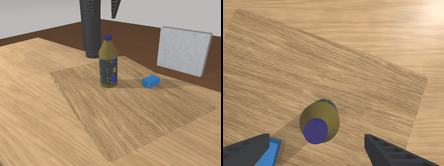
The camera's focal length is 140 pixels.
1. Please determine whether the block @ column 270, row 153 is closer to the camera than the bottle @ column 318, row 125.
No.
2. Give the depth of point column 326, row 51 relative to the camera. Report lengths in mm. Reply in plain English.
From where the picture was taken, point column 326, row 51 is about 377 millimetres away.
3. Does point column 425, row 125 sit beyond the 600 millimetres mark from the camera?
No.
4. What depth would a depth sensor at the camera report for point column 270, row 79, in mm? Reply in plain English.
The range from the camera to point column 270, row 79 is 371 millimetres.
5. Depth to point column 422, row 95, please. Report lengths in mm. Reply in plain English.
Seen from the camera, point column 422, row 95 lies at a depth of 371 millimetres.
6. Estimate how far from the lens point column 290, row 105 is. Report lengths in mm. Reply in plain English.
Point column 290, row 105 lies at roughly 366 millimetres from the camera.
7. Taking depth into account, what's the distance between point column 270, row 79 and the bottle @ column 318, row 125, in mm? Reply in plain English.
From point column 270, row 79 to the bottle @ column 318, row 125 it is 247 millimetres.
